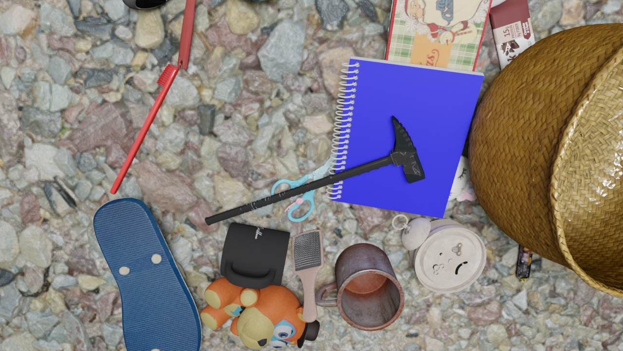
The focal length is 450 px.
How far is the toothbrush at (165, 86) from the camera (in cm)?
64.4
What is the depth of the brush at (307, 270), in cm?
63.5
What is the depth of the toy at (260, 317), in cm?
66.3
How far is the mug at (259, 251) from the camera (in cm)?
63.2
